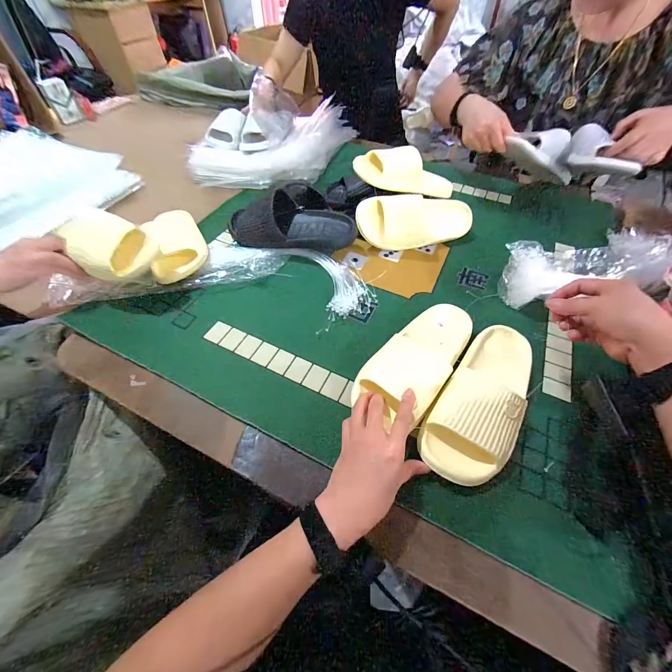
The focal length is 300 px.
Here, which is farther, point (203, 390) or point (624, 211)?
point (624, 211)

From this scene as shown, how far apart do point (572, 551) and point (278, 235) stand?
638mm

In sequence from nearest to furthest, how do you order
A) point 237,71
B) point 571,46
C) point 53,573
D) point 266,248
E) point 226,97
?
point 53,573 → point 266,248 → point 571,46 → point 226,97 → point 237,71

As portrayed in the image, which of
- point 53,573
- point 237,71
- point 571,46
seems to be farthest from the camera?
point 237,71

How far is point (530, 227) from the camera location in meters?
0.698

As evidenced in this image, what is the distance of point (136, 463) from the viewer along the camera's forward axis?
0.434m

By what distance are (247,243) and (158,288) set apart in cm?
18.9

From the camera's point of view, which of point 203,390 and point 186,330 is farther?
point 186,330

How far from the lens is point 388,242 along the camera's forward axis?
60.7cm

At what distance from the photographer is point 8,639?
315 millimetres

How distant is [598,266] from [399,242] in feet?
1.090

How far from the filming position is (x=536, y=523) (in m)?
0.349

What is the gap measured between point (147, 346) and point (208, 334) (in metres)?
0.091

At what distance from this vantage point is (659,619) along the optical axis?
291 mm

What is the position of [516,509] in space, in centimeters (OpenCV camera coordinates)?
(21.5, 20.7, 35.7)

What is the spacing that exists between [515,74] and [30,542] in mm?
1260

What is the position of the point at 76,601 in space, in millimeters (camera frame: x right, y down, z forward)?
(-312, 319, 360)

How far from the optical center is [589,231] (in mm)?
666

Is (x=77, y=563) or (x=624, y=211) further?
(x=624, y=211)

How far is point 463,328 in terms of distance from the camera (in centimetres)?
48.8

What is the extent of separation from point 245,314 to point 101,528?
0.348 meters

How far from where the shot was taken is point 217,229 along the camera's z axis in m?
0.658

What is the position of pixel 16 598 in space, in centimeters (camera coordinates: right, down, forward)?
(-34.5, 28.3, 32.4)
